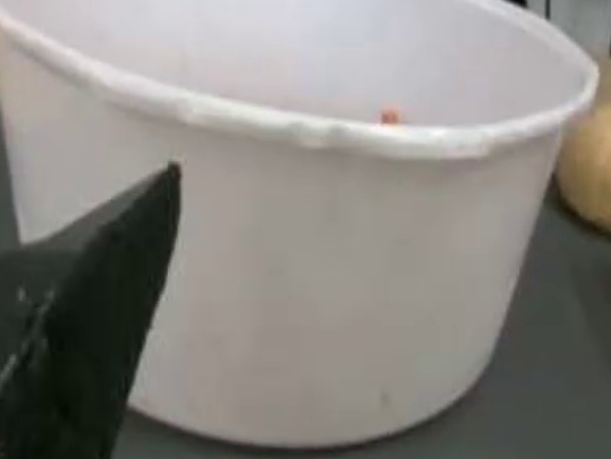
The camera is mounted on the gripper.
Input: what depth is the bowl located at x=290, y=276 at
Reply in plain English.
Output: Looks like 21.3 centimetres.
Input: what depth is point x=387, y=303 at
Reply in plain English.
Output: Looks like 22.2 centimetres.
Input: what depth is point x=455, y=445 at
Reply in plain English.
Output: Looks like 25.7 centimetres.
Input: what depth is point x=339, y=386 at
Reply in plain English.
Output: Looks like 23.4 centimetres.
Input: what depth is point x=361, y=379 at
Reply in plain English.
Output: Looks like 23.5 centimetres.
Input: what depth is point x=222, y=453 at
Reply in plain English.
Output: Looks like 24.3 centimetres.
